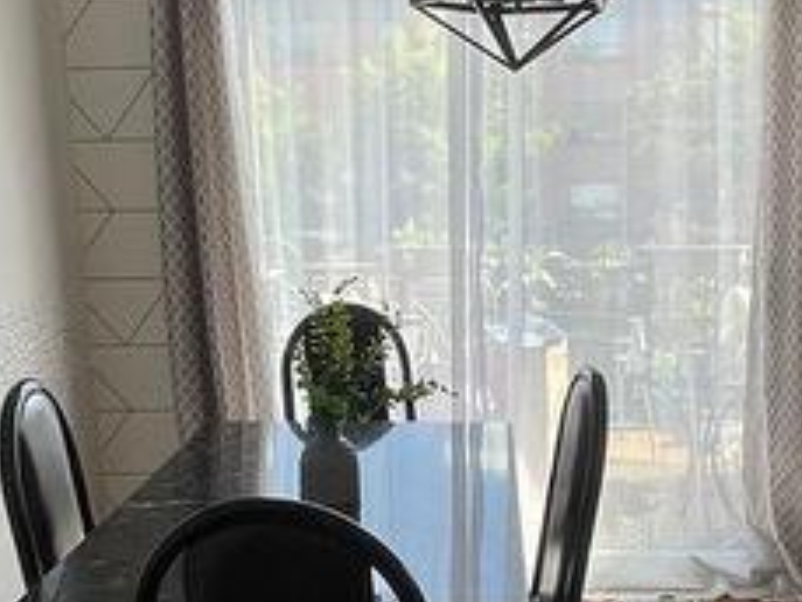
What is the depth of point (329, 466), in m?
2.338
